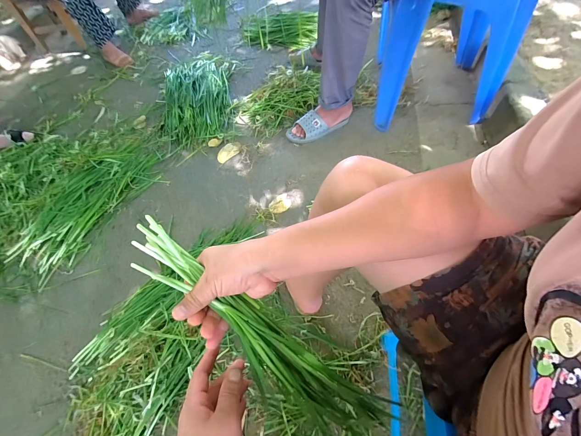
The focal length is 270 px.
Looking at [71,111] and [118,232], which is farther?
[71,111]

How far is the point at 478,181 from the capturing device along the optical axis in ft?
0.81

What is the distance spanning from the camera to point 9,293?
2.673ft

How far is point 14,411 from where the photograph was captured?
0.65 m

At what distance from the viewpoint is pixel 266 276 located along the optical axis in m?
0.28

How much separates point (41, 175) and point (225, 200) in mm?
748

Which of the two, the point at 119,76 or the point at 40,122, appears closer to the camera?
the point at 40,122

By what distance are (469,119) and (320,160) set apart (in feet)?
2.01

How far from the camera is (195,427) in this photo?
0.25m

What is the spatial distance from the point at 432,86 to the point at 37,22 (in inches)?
91.78

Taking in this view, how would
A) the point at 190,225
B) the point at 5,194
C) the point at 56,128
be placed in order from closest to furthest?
the point at 190,225 < the point at 5,194 < the point at 56,128

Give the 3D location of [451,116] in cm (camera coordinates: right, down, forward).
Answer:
(63.3, -40.0, 107.2)

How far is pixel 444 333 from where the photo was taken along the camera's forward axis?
30.9cm

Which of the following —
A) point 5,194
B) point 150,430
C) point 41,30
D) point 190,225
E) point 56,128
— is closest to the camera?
point 150,430

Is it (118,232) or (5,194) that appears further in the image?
(5,194)

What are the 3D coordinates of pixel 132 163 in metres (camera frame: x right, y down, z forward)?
(-0.611, -0.211, 1.054)

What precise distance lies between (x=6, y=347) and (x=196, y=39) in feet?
5.53

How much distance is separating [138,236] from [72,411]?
0.47m

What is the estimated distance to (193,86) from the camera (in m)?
1.19

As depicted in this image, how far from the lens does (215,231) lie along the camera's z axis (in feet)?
2.81

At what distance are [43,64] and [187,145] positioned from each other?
1351mm

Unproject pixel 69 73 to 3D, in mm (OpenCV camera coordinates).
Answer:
(-1289, -840, 1584)

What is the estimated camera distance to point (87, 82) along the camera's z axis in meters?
1.48
